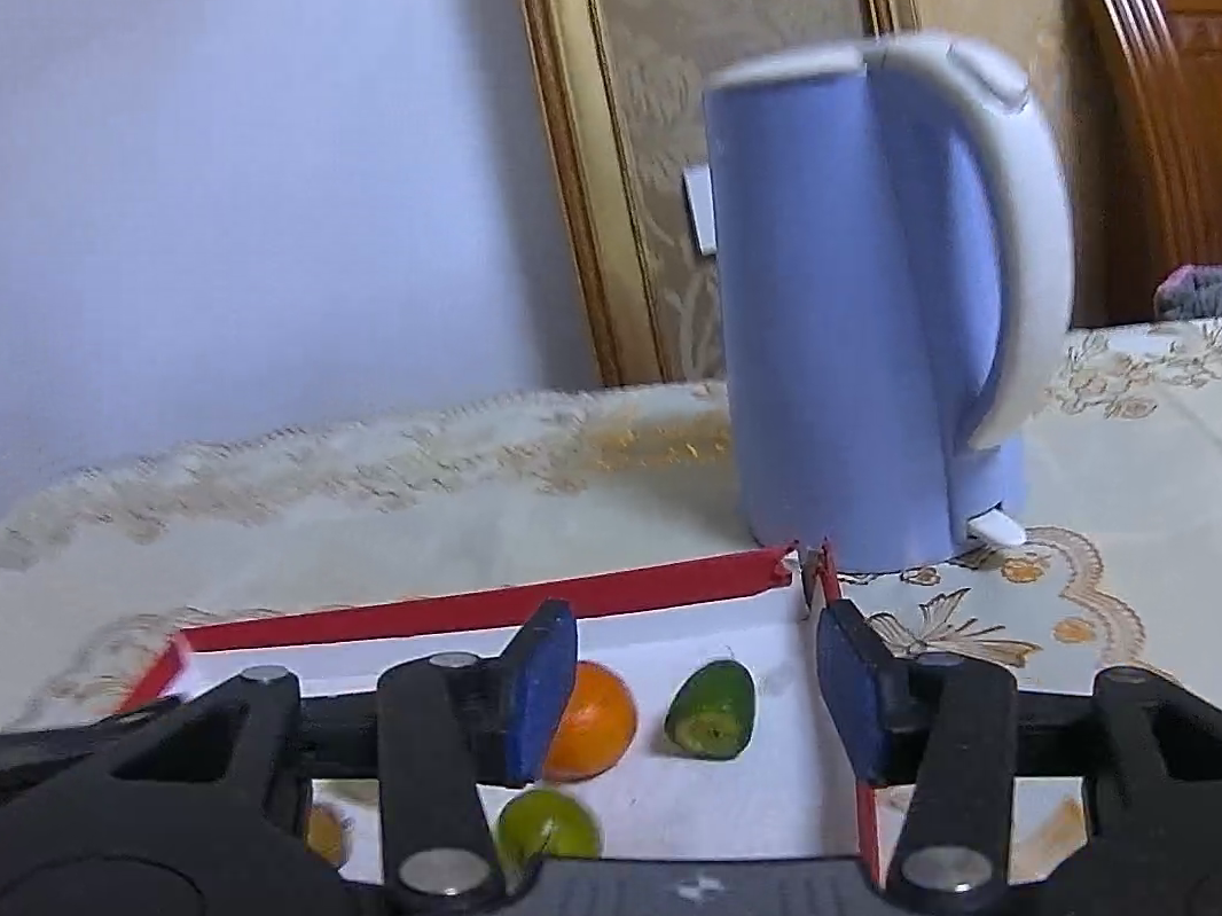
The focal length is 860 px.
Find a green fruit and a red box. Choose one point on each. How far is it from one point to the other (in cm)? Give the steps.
Green fruit: pixel (710, 710), depth ≈ 28.3 cm
Red box: pixel (477, 604), depth ≈ 36.3 cm
Difference in the image plane ≈ 10.3 cm
Depth difference = 36.3 - 28.3 = 8.0 cm
Straight-line distance = sqrt(difference in the image plane^2 + depth difference^2) = sqrt(10.3^2 + 8.0^2) = 13.0 cm
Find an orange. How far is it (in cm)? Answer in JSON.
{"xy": [592, 722], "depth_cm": 28.5}
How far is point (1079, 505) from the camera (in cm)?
40.5
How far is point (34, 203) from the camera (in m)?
0.882
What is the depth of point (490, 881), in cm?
5.6
